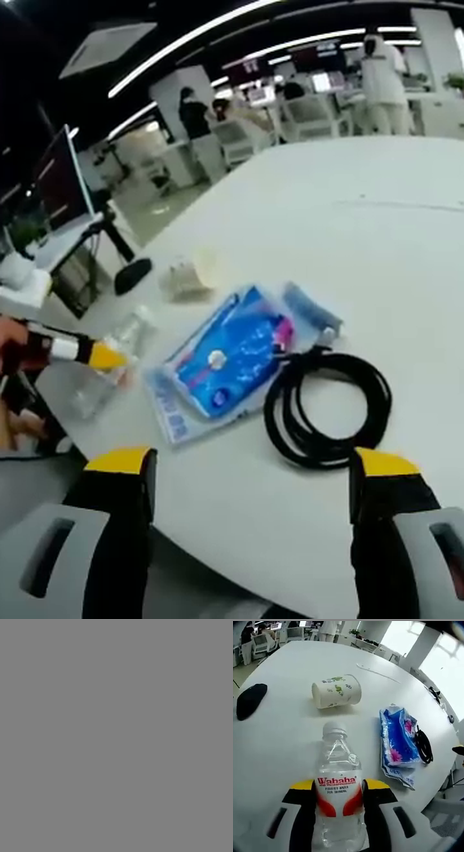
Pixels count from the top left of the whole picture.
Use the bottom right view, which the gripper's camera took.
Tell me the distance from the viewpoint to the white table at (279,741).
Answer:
about 5.4 in
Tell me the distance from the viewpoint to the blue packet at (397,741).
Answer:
about 7.7 in
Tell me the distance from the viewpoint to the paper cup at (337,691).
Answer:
about 6.5 in
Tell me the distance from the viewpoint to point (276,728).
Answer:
about 5.7 in
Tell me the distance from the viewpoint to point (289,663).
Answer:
about 10.2 in
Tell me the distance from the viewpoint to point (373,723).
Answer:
about 9.0 in
